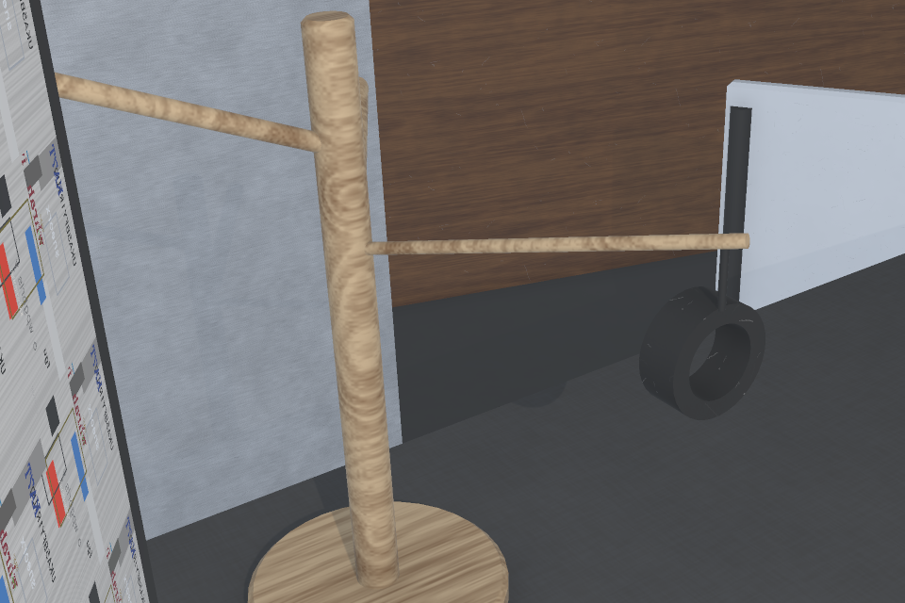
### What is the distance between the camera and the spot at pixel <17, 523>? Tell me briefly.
249 mm.

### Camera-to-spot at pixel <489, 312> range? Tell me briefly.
2854 mm or so.

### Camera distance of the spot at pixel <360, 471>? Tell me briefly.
556 mm.

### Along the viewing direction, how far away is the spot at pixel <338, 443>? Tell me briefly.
It's about 2086 mm away.

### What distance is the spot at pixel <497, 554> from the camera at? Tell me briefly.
It's 606 mm away.

